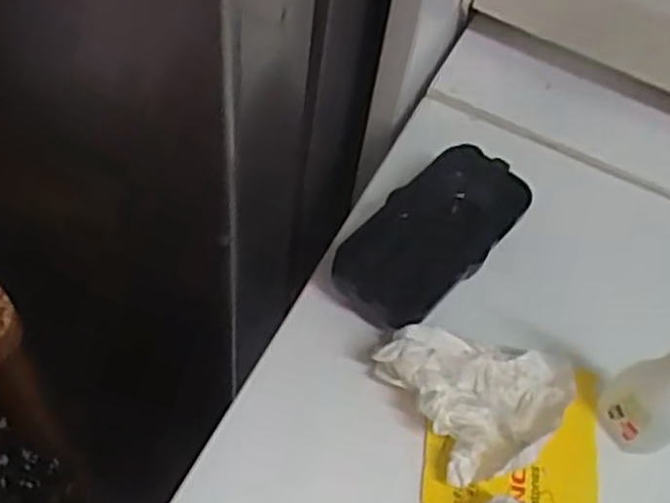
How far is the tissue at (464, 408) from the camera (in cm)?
34.2
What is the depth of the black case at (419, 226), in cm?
37.9
